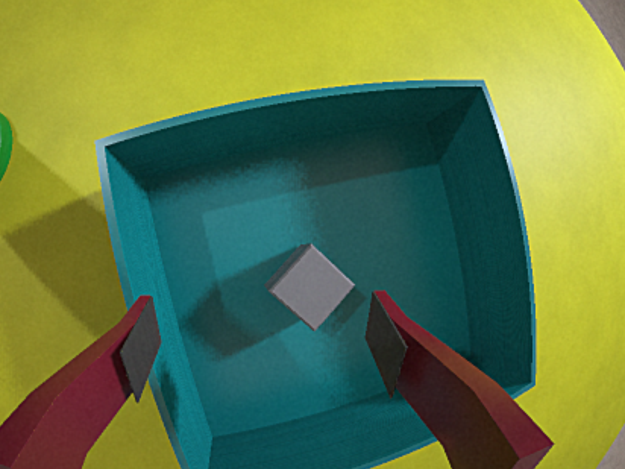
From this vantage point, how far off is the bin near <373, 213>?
0.255 m
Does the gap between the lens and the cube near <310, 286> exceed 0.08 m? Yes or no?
yes
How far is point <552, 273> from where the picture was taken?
0.304 m
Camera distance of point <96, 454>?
0.198 m
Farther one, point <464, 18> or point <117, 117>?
point <464, 18>
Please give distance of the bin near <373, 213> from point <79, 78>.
0.269 m
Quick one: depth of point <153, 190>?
0.220 m
